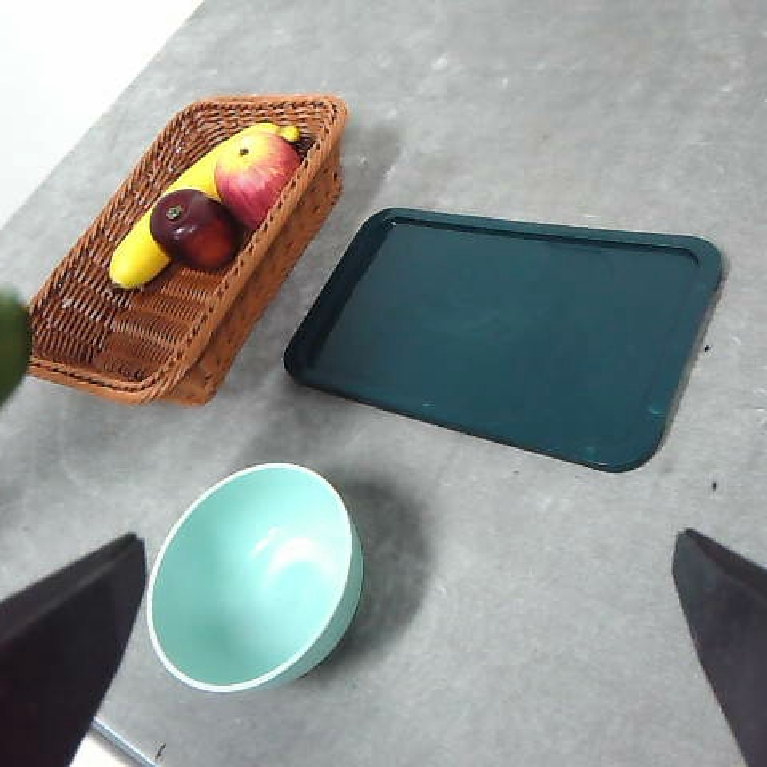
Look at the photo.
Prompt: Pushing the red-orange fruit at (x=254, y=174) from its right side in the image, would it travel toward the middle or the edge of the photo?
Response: The edge.

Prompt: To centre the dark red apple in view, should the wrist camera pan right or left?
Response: Left.

